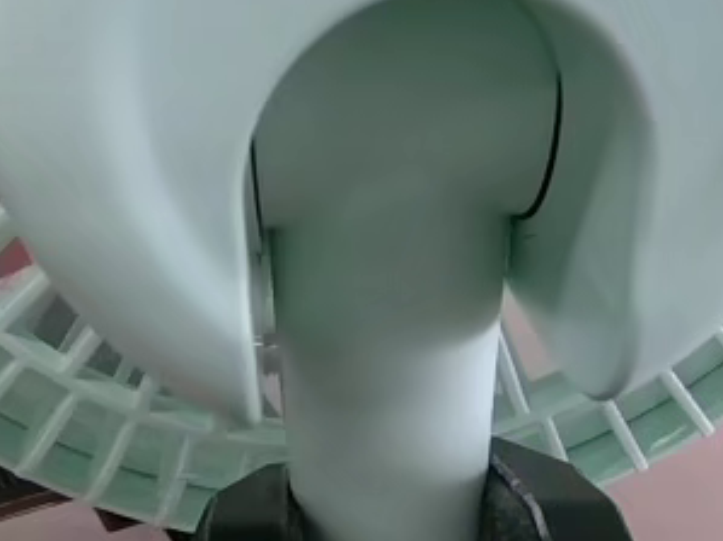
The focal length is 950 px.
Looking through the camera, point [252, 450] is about 10.2 cm away.
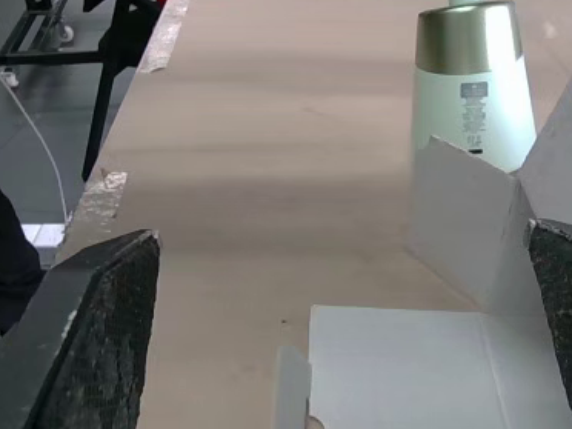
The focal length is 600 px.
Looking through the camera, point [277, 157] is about 41.3 cm away.
